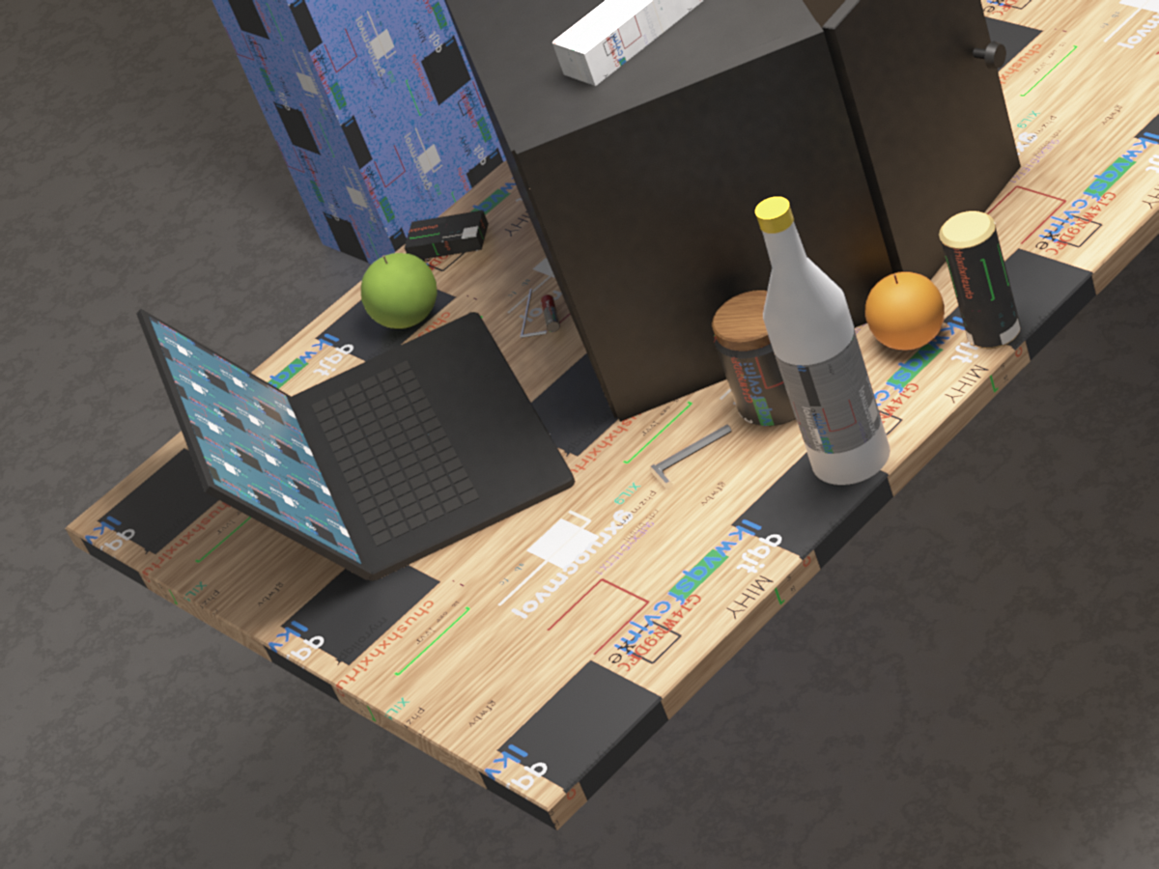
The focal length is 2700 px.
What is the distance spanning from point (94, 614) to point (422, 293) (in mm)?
1109

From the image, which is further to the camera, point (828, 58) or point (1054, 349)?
point (1054, 349)

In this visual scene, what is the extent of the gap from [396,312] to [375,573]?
373mm

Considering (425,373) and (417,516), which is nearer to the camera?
(417,516)

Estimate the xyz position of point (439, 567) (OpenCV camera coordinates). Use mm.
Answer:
(-135, 128, 2613)

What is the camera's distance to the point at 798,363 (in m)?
2.437

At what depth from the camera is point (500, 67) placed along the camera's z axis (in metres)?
2.612

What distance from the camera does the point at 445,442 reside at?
107.63 inches

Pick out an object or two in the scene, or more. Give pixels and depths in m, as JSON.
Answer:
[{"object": "hex key", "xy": [686, 454], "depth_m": 2.620}, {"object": "box", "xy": [447, 235], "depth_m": 2.998}]

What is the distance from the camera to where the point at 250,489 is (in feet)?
8.424

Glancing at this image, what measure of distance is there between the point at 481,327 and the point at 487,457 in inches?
8.47

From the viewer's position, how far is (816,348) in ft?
7.946

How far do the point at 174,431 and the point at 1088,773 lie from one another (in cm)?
160.4

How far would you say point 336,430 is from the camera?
280.4cm

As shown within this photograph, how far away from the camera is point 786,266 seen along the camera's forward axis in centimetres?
239.1

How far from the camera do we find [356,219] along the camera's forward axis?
4.152 metres

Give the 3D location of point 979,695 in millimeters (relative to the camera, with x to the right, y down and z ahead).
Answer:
(471, 307, 3174)
